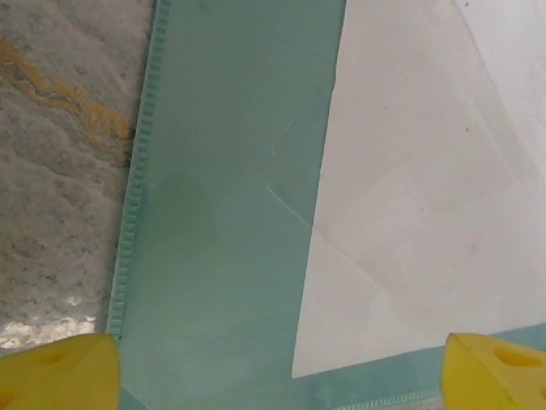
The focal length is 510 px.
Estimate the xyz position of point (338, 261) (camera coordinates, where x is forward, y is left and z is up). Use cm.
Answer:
(15.3, -1.9, -1.7)

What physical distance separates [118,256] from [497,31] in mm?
139

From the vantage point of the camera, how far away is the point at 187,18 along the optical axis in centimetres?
11.1

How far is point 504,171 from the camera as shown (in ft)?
0.609

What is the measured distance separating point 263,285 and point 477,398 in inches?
2.71

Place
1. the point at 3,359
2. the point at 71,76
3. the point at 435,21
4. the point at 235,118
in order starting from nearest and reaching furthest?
the point at 3,359
the point at 71,76
the point at 235,118
the point at 435,21

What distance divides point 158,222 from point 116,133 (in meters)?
0.023

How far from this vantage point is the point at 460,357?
86mm

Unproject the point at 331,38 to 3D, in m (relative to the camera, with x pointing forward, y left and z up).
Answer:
(0.132, -0.015, 0.044)

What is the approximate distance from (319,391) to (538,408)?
0.338ft

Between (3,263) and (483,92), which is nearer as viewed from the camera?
(3,263)

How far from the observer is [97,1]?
0.101 metres

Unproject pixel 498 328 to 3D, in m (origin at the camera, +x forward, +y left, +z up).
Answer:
(0.207, -0.090, -0.049)

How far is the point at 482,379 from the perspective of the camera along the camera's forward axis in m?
0.078

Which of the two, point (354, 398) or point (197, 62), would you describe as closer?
point (197, 62)

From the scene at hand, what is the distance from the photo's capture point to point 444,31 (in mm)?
153

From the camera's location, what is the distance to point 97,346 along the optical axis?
0.085 m

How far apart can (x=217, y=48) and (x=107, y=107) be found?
28 mm

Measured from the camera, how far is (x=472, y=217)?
18.1cm

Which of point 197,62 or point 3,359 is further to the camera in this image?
point 197,62

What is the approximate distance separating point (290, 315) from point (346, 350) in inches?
1.10

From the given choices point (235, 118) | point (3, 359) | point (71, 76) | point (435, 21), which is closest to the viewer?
point (3, 359)

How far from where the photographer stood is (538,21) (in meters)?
0.176
